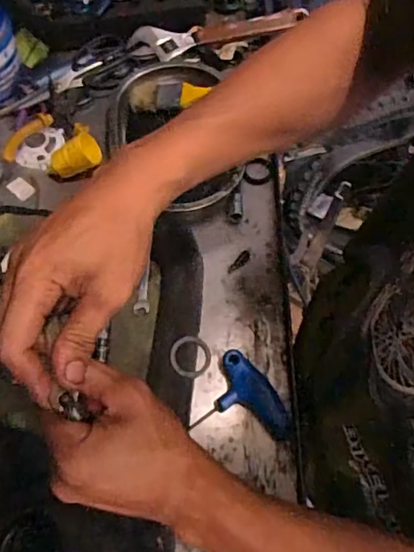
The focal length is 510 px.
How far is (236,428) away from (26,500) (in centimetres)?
18.8

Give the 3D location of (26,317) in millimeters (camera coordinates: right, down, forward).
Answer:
(-103, 23, 296)

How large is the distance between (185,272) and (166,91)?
0.817 ft

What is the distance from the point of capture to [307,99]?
1.160 ft

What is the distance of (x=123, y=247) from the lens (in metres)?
0.314

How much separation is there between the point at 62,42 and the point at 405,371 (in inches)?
23.94

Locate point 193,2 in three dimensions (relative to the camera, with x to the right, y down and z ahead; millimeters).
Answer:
(-18, -378, 675)

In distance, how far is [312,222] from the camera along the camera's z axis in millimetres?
1327

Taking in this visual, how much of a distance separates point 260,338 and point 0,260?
0.275 metres

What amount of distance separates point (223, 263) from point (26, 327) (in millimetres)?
286

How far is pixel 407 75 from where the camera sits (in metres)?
0.340

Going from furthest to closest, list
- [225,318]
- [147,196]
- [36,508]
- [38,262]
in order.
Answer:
[225,318], [36,508], [147,196], [38,262]

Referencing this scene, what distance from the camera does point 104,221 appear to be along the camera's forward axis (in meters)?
0.311

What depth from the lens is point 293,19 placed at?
2.187ft

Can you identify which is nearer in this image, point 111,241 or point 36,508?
point 111,241

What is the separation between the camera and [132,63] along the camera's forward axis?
658 millimetres

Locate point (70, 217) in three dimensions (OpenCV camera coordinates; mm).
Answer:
(-84, -36, 310)

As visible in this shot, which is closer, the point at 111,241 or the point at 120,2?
the point at 111,241

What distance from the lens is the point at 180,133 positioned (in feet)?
1.108

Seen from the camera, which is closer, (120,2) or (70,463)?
(70,463)

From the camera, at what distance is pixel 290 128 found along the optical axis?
0.363 m

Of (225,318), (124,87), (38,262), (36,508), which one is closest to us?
(38,262)

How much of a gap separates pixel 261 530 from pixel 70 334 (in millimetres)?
165
